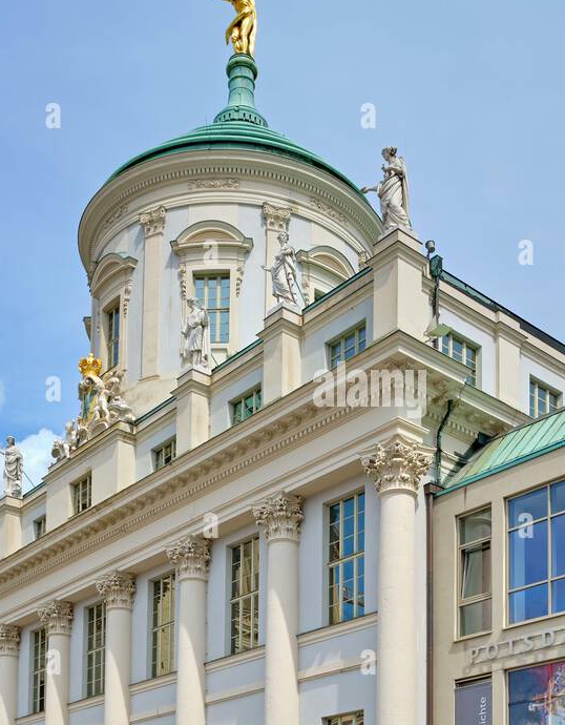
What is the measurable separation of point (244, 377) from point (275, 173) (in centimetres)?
1183

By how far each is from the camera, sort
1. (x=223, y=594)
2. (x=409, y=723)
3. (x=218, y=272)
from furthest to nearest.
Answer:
(x=218, y=272)
(x=223, y=594)
(x=409, y=723)

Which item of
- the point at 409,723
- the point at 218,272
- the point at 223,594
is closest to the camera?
the point at 409,723

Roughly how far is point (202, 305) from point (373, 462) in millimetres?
16200

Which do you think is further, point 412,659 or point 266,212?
point 266,212

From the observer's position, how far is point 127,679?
40.5 meters

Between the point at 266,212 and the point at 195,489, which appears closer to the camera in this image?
the point at 195,489

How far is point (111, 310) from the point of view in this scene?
5089cm

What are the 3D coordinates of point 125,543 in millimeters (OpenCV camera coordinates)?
(-4548, 5255, 41292)

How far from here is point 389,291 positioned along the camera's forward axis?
3197cm

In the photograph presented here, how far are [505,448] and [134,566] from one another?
13.8m

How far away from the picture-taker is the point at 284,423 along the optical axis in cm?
3422

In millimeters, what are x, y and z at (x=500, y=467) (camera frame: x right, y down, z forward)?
(4648, 2225, 30038)

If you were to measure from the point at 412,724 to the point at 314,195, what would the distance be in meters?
23.2

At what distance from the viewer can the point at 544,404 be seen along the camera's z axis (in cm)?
3785

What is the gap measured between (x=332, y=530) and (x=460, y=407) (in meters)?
4.34

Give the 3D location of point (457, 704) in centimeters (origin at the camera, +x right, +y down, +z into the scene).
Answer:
(369, 724, 2961)

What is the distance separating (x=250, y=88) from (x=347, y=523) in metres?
25.3

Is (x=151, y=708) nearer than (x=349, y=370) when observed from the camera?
No

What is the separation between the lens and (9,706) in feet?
158

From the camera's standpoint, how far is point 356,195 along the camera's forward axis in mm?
49348

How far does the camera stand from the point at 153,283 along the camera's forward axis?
47.7m

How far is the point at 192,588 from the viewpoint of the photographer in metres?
37.6
